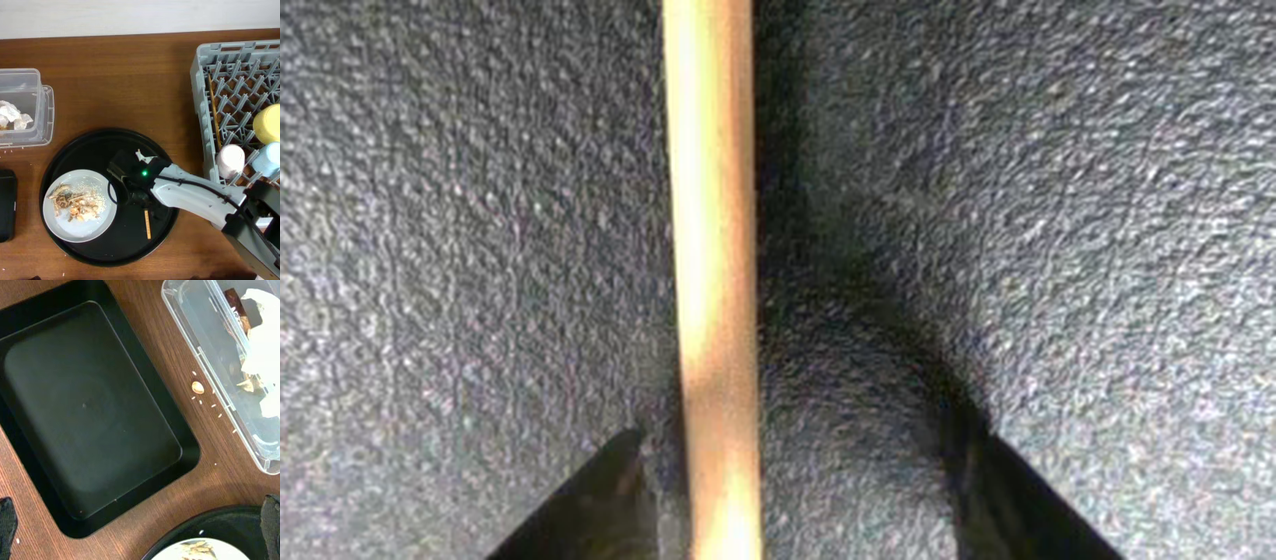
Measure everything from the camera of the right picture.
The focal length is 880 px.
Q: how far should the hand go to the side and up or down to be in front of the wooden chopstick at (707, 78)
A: 8 mm to the left; 45 mm up.
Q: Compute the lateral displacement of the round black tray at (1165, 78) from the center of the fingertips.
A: 35 mm to the right.
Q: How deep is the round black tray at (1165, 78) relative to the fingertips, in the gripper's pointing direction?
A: 8 mm.
